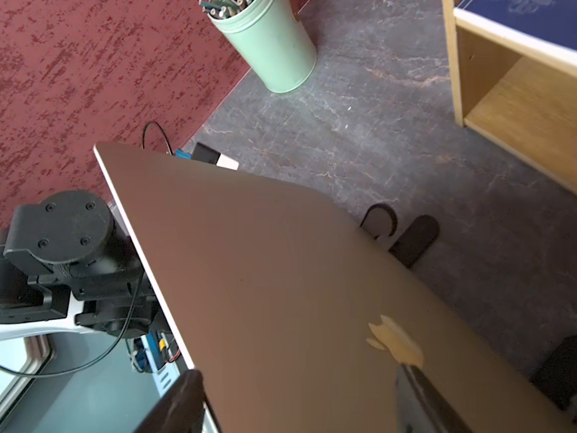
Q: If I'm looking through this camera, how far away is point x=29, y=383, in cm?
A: 64.9 cm
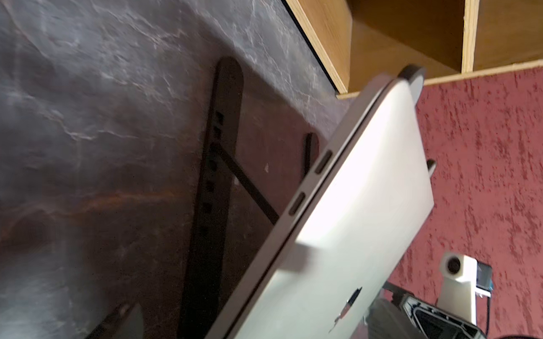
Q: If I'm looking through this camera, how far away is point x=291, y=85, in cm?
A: 31.7 cm
